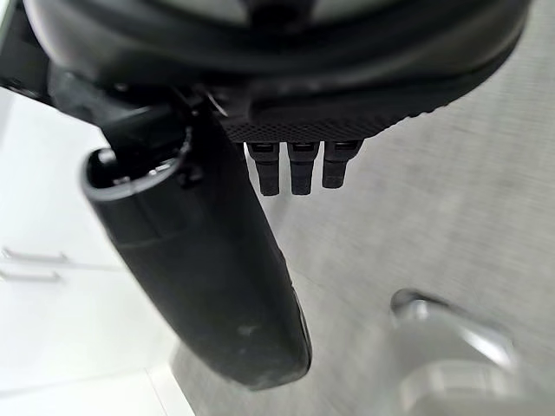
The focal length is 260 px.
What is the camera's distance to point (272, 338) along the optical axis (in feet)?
0.232

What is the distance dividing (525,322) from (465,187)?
25.9 centimetres

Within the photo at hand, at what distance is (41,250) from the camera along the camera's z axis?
688 mm

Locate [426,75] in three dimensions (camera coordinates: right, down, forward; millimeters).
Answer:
(28, -27, 51)

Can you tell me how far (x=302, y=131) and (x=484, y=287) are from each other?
0.565 m

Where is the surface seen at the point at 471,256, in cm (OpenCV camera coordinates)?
(36.4, 8.5, 50.1)

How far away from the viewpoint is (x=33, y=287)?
2.286 ft

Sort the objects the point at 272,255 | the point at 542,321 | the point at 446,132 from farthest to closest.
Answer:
the point at 446,132, the point at 542,321, the point at 272,255

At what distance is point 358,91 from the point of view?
0.052 meters

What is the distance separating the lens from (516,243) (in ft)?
1.518

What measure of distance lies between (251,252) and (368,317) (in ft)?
2.042

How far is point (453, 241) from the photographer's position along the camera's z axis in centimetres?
52.6

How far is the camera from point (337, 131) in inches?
2.98

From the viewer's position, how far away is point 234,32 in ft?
0.135

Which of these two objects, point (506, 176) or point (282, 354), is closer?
point (282, 354)

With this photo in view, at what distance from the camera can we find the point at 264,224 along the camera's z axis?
65 millimetres

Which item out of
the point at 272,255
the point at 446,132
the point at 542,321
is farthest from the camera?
the point at 446,132

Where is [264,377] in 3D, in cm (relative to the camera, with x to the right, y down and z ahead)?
(-0.5, 4.8, 7.6)

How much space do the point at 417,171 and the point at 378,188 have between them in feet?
0.311

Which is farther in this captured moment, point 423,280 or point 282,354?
point 423,280

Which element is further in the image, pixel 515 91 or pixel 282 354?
pixel 515 91

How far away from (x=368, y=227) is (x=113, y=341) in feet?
2.945

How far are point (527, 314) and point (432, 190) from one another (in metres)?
0.274
